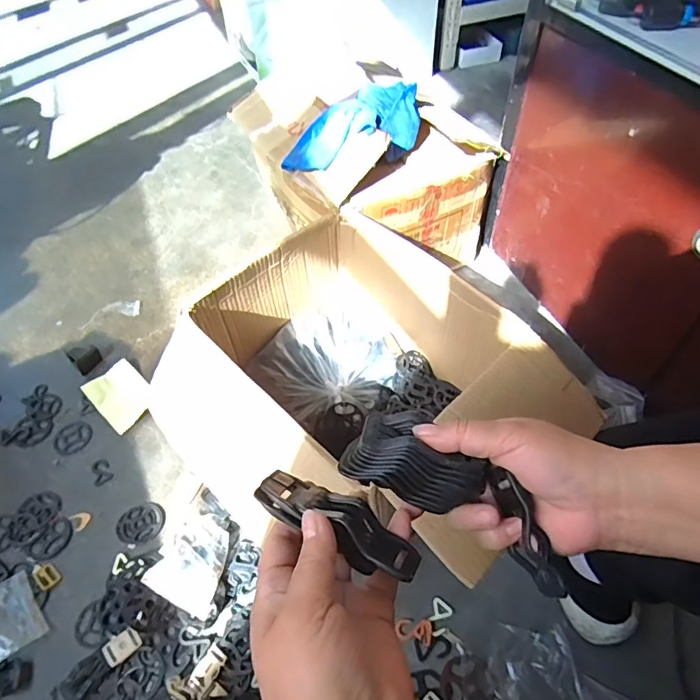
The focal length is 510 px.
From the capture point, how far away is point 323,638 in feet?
0.690

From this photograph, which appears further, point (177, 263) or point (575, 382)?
point (177, 263)

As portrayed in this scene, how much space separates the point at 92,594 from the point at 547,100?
98.9 centimetres

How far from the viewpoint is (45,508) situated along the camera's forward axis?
2.503 feet

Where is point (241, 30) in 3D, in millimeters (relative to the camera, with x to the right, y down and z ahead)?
(-366, -1074, 1700)

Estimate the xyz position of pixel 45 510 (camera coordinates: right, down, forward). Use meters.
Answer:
(-0.457, 0.241, 0.760)

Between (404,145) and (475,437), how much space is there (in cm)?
69.9

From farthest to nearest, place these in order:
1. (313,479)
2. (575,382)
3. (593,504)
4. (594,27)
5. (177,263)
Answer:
(177,263) > (594,27) > (575,382) > (313,479) > (593,504)

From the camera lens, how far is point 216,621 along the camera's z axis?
651mm

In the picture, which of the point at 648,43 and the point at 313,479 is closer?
the point at 313,479

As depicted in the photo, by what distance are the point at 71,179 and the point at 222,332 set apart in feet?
3.258

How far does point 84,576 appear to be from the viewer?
69.8 cm

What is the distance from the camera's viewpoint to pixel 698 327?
2.169ft

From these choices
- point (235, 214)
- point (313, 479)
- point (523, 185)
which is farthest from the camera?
point (235, 214)

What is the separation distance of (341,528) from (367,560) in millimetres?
20

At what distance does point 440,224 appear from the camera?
92.5cm

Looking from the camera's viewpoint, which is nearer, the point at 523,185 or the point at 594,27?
the point at 594,27

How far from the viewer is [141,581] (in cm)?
66.7

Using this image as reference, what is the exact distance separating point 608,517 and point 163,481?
2.244ft

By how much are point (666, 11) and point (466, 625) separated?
0.810 m

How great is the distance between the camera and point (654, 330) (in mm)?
721

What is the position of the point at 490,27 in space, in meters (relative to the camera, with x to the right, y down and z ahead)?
(0.468, -1.074, 1.681)

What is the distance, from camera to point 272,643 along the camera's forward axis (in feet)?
0.706
